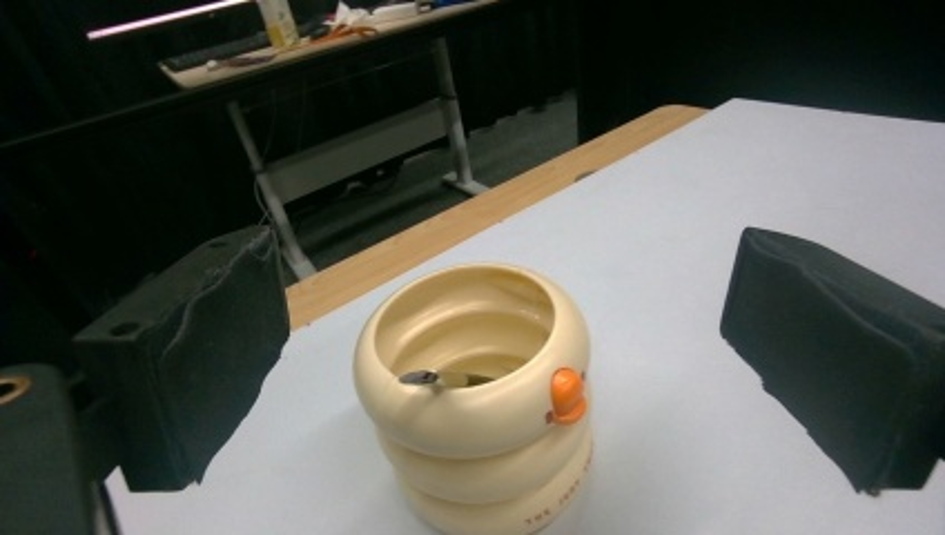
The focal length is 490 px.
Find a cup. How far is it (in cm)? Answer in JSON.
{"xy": [480, 402], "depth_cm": 17.4}
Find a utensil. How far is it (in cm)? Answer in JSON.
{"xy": [431, 380], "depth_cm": 15.9}
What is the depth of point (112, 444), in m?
0.06
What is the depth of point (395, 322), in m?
0.24
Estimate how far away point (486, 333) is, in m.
0.26
